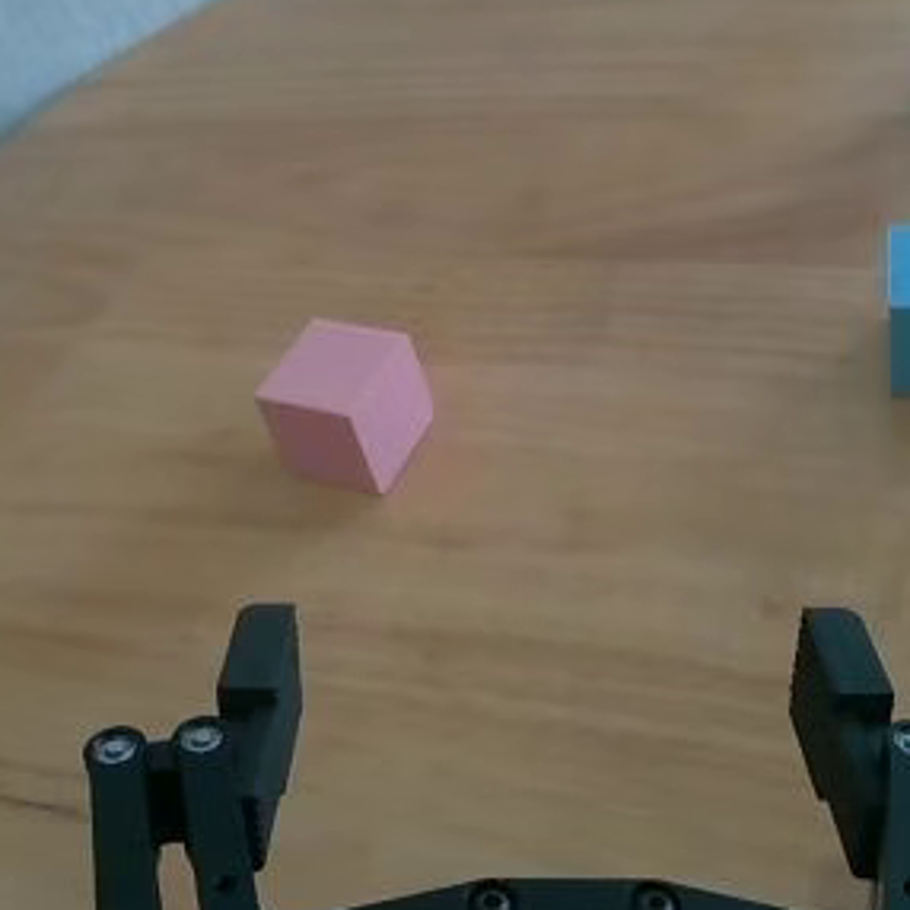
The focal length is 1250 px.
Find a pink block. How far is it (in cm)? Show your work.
Pixel: (348, 405)
Opposite edges: (261, 381), (431, 424)
Apparent span = sqrt((431 - 261)^2 + (424 - 381)^2) = 175 px
Real span ≈ 4.6 cm
Depth = focal length * real span / apparent span = 1250 * 4.6 / 175 = 32.9 cm
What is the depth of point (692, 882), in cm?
23.1
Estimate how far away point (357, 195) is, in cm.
42.7
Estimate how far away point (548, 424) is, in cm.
32.8
